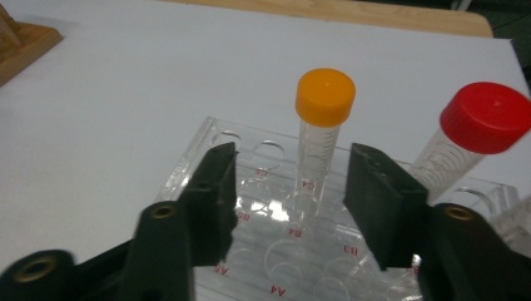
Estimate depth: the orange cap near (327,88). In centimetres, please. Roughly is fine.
Roughly 10 cm.
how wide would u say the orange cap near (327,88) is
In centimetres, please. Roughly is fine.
Somewhere near 2 cm.
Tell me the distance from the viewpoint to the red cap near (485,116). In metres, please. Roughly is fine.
It's about 0.08 m away.
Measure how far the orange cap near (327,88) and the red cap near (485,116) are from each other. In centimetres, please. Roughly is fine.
Close to 5 cm.
